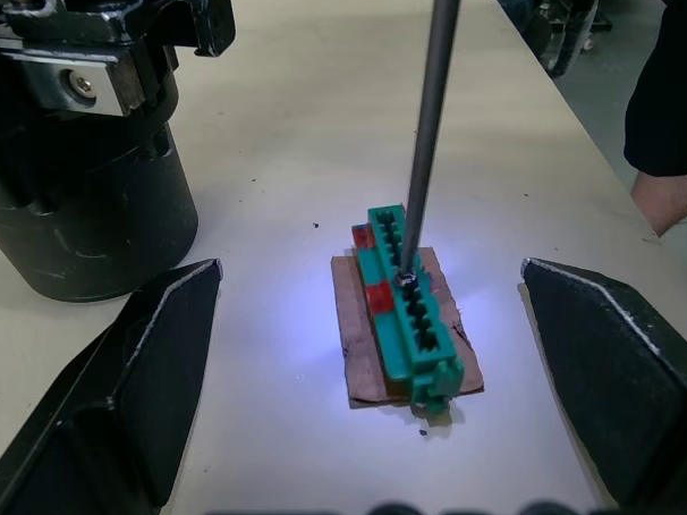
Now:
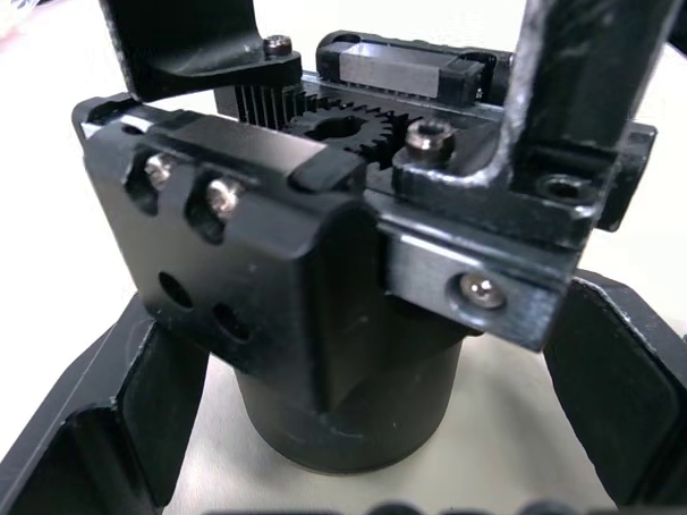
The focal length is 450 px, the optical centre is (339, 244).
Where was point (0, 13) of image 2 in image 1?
out of view
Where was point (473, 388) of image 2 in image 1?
[210, 246]
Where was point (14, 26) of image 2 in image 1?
out of view
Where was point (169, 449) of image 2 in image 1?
on the gripper
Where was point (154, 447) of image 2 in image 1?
on the gripper
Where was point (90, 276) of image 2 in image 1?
out of view
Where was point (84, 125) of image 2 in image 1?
out of view
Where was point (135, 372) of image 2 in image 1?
on the gripper
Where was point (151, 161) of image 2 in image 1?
out of view
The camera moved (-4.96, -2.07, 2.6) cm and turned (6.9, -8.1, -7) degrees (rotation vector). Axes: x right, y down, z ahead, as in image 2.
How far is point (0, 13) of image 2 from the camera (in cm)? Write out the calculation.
In image 1: out of view, so can't triangulate
Depth: about 32.6 cm
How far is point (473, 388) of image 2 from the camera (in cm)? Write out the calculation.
In image 1: (210, 246)
Lens distortion: small
Without the rotation = (210, 246) rotated by (-6.9, 8.1, 7) degrees = (273, 288)
Shift in x = 273 - 473 = -200 px
Pixels from centre = 273 - 339 = -66 px
Depth = (focal length * move right - pixels from centre * move ahead) / shift = (450 * (-4.96) - (-66) * 2.6) / (-200) = (-2232 - (-171.6)) / (-200) = -2060.4 / (-200) = 10.3 cm
